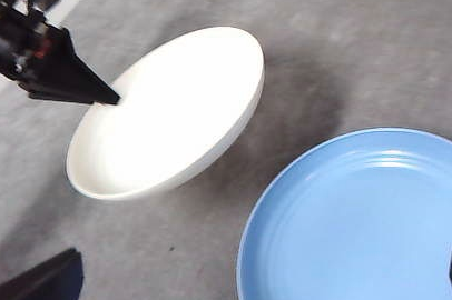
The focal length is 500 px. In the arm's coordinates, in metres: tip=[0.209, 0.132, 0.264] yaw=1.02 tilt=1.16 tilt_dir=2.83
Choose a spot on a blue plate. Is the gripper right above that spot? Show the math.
Blue plate: at (380, 261)
Where the gripper would land: below the picture
Gap right in the picture ≈ -0.026 m
Gap up in the picture ≈ 0.115 m
Picture right, in the arm's axes = (cos(yaw), sin(yaw)) = (cos(1.02), sin(1.02)) = (0.523, 0.852)
Picture up, in the arm's axes = (-sin(yaw), cos(yaw)) = (-0.852, 0.523)
Move = gap right × picture right + gap up × picture up = -0.026 × (0.523, 0.852) + 0.115 × (-0.852, 0.523) = (-0.112, 0.038) m
New position = tip + move = (0.209, 0.132) + (-0.112, 0.038) = (0.097, 0.170) m
Length of the move = √((-0.112)² + 0.038²) = 0.118 m
Lined up (within 0.02 m)? 0.118 ≥ 0.02, so no
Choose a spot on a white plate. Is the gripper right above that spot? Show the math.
White plate: at (168, 112)
Where the gripper would land: below the picture
Gap right in the picture ≈ -0.189 m
Gap up in the picture ≈ 0.278 m
Picture right, in the arm's axes = (cos(yaw), sin(yaw)) = (cos(1.02), sin(1.02)) = (0.523, 0.852)
Picture up, in the arm's axes = (-sin(yaw), cos(yaw)) = (-0.852, 0.523)
Move = gap right × picture right + gap up × picture up = -0.189 × (0.523, 0.852) + 0.278 × (-0.852, 0.523) = (-0.336, -0.016) m
New position = tip + move = (0.209, 0.132) + (-0.336, -0.016) = (-0.127, 0.116) m
Length of the move = √((-0.336)² + (-0.016)²) = 0.336 m
Lined up (within 0.02 m)? 0.336 ≥ 0.02, so no
